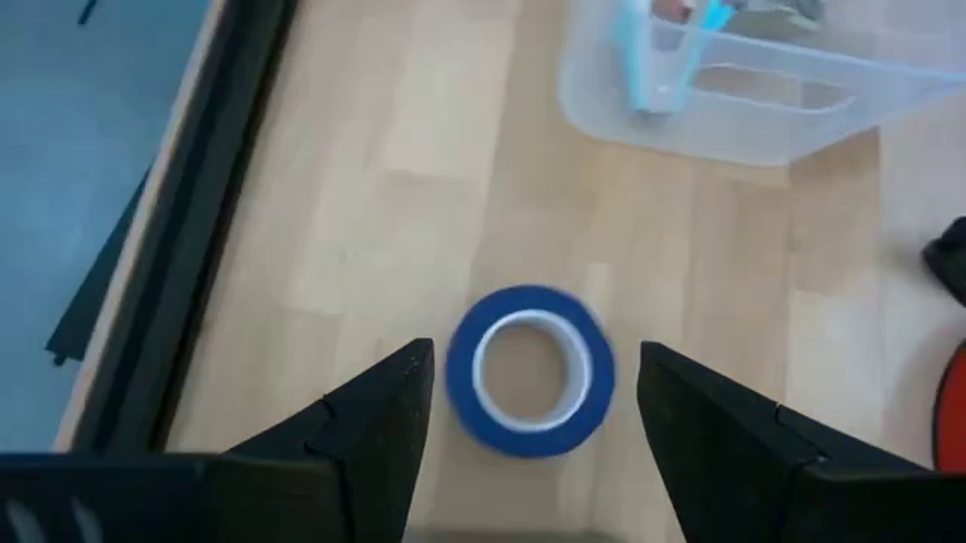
The gap from the gripper tips to the blue tape roll at (529, 370) is around 86mm.
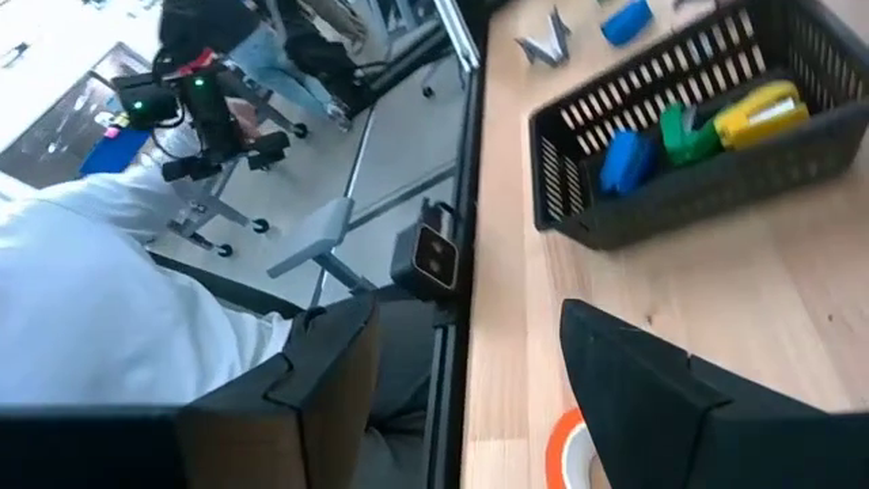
The gap from the gripper tips to the orange roll at (573, 448) is around 130mm.
